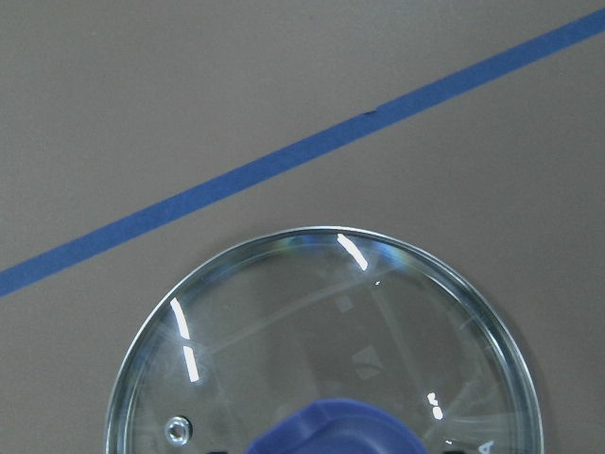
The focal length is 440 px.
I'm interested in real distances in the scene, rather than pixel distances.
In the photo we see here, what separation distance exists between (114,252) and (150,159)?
4.3 cm

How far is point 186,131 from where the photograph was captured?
19.6cm

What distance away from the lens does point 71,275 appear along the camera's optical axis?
7.45 inches

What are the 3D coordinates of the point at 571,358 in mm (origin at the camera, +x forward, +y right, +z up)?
(189, 116, -56)

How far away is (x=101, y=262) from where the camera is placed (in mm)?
190

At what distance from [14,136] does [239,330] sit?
13.2cm

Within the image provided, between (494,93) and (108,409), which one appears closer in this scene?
(108,409)

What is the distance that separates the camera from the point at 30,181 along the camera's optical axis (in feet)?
0.632

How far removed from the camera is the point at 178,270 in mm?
190

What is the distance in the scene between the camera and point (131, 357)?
181 mm

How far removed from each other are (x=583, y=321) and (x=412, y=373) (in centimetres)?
8.0

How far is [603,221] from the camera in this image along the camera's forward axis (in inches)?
7.69

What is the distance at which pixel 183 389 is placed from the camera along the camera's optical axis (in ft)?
0.589

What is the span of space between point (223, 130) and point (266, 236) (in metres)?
0.052

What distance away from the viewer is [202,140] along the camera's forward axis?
19.6 cm

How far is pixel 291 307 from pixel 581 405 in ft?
0.432

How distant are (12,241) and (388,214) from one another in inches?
6.48

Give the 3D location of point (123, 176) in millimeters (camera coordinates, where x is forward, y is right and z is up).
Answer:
(193, -79, 23)

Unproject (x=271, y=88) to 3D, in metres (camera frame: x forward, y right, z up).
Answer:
(0.198, -0.014, 0.063)
